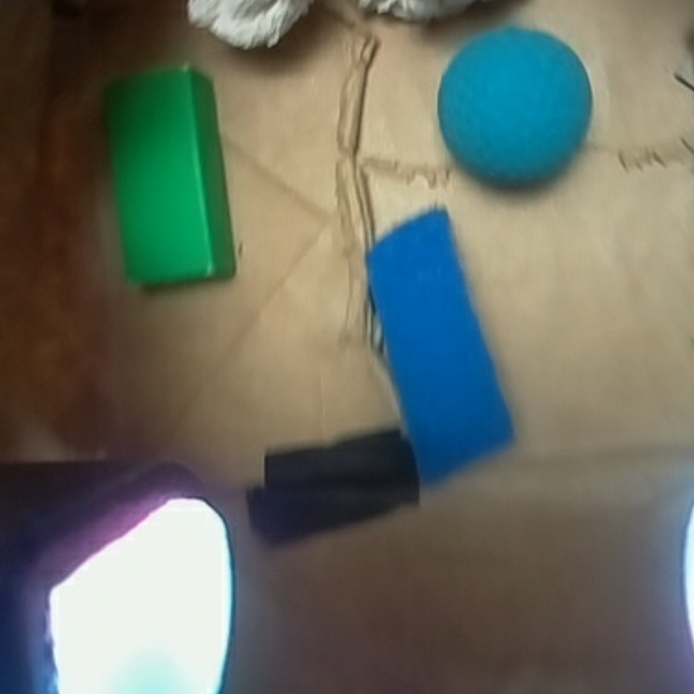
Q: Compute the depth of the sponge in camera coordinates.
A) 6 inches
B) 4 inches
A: A
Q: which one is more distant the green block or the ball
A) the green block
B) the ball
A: A
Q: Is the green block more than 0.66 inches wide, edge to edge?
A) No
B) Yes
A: B
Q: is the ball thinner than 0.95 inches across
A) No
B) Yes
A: A
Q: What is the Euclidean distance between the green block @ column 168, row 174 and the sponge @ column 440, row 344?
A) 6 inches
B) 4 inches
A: B
